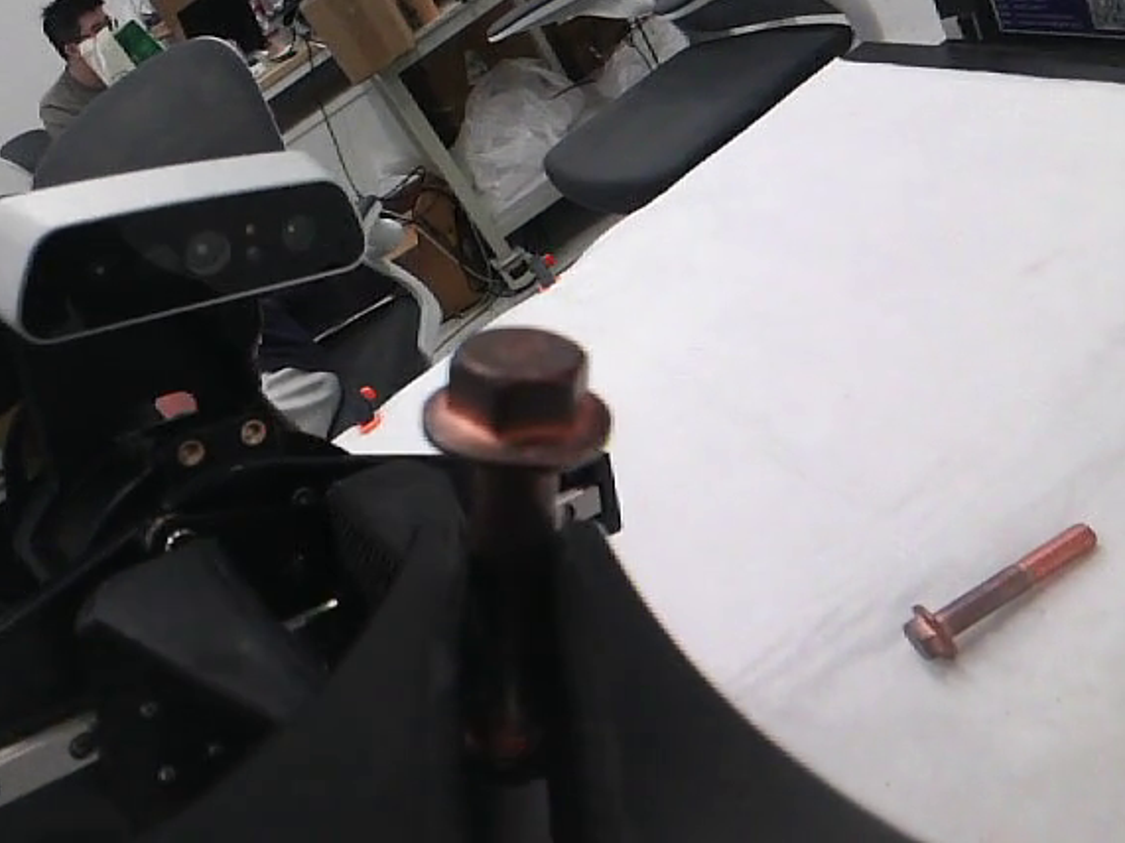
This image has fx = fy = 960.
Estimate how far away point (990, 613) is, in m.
0.33
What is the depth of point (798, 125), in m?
0.69
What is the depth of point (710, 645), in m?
0.38
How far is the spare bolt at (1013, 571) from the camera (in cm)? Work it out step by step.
Physical size: about 7.0 cm
Edges: (914, 648), (1075, 524)
Size in pixels = sqrt((1075 - 914)^2 + (648 - 524)^2) = 203 px
Distance from the camera = focal length * physical size / size in pixels = 960 * 7.0 / 203 = 33.1 cm
